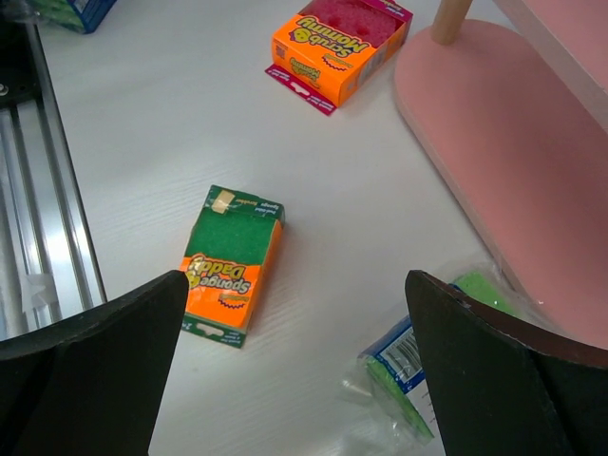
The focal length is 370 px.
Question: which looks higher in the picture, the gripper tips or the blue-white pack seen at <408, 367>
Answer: the gripper tips

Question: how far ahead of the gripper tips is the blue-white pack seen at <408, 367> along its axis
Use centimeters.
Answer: approximately 1.7 centimeters

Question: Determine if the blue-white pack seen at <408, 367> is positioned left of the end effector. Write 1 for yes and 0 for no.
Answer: 0

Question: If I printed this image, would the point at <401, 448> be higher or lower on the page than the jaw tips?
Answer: lower

